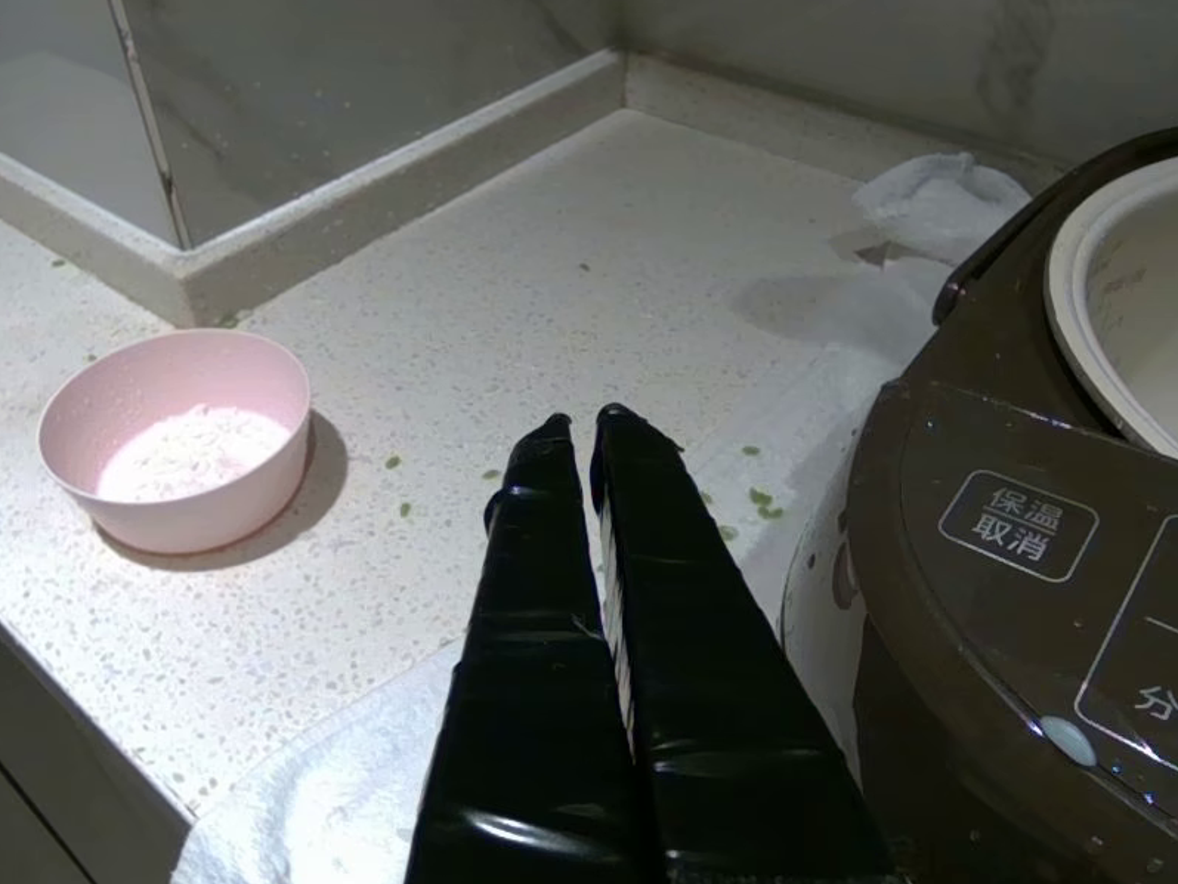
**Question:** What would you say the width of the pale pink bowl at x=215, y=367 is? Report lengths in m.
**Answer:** 0.122 metres

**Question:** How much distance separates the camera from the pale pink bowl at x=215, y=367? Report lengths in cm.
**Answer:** 47.5 centimetres

